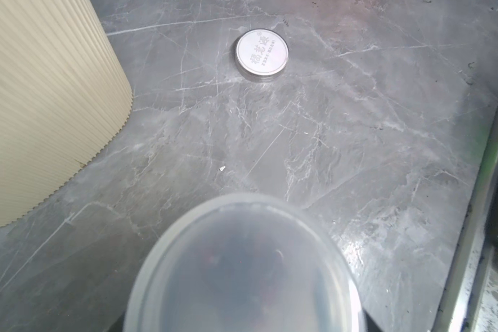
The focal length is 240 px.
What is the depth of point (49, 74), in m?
0.16
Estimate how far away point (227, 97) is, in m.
0.28
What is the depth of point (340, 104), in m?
0.29
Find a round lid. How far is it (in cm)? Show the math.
Location: (260, 46)
Edges: (236, 52), (288, 52)
Size in pixels = 288 - 236 = 52 px
Physical size ~ 6.4 cm
Distance = focal length * physical size / size in pixels = 240 * 6.4 / 52 = 29.5 cm
